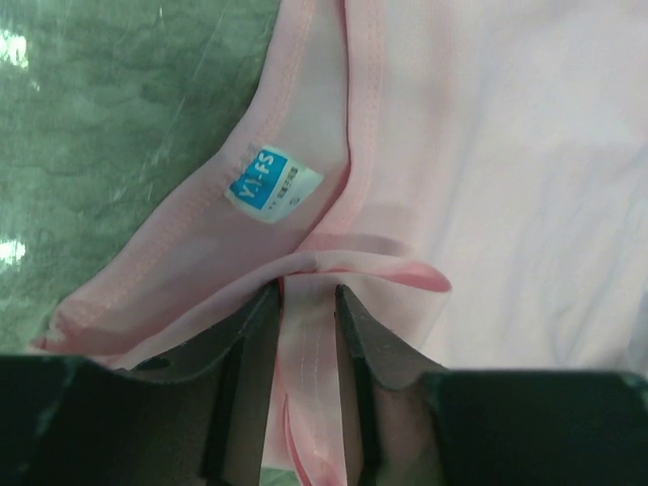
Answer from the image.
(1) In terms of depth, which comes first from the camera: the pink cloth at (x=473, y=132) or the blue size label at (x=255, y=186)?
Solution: blue size label
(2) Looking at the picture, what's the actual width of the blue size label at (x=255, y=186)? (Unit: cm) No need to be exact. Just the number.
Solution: 1
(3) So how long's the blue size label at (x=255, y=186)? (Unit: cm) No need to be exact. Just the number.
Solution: 2
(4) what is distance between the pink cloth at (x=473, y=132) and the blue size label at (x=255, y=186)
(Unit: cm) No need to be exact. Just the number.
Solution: 12
